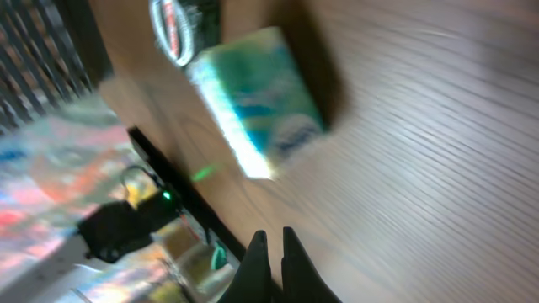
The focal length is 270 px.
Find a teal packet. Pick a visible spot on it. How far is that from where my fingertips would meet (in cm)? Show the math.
Where the fingertips would meet: at (266, 250), depth: about 9.5 cm
Teal packet: at (246, 79), depth: about 14.3 cm
Forward = object depth - fingertip depth = 14.3 - 9.5 = 4.8 cm
Right of the fingertips: about -1.1 cm
Down from the fingertips: about -7.2 cm
Total distance = sqrt(forward^2 + right^2 + down^2) = sqrt(4.8^2 + (-1.1)^2 + (-7.2)^2) = 8.7 cm
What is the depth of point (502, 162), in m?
0.108
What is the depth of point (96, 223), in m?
0.434
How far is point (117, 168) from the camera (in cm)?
111.5
